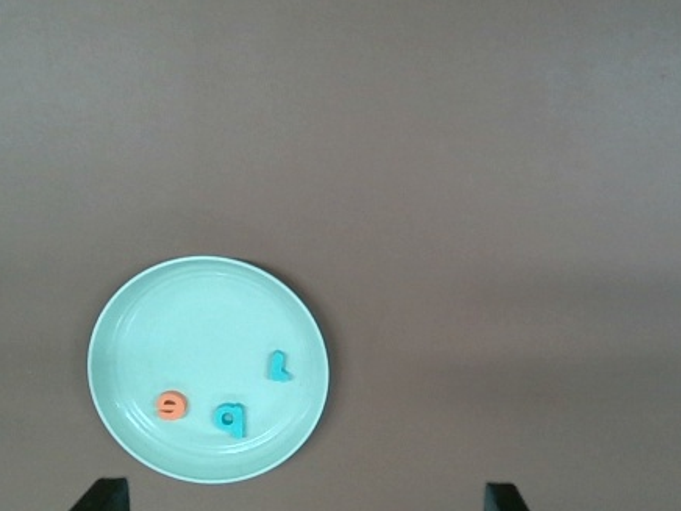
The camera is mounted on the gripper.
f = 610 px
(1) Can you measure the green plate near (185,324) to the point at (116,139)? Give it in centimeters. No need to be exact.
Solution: ~16 cm
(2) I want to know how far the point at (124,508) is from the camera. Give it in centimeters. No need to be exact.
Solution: Roughly 15 cm.
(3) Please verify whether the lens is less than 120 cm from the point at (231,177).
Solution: Yes
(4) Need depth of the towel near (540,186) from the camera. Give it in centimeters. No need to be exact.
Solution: The camera can't see the towel from here.
